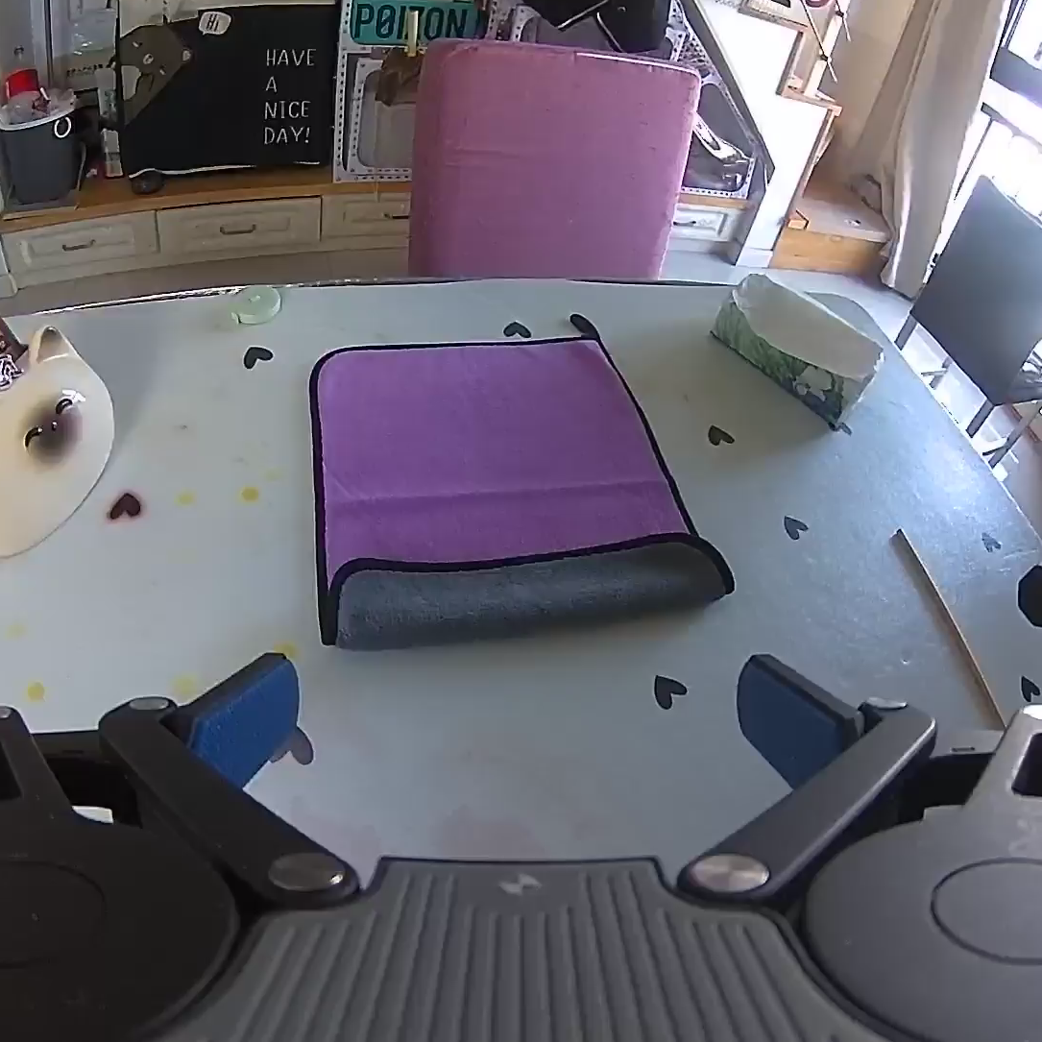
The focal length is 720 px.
1. the folded purple towel vs the table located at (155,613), which is further away
Answer in a sentence.
Of the pair the folded purple towel and the table, the one farther out is the folded purple towel.
2. How far off is the cat-face dish from whoever took this picture? Answer in a sentence.
The image puts the cat-face dish at a depth of 40.5 centimeters.
3. What's the camera depth reading for the tissue pack? Answer in a sentence.
In this image, the depth of the tissue pack is roughly 67.6 centimeters.
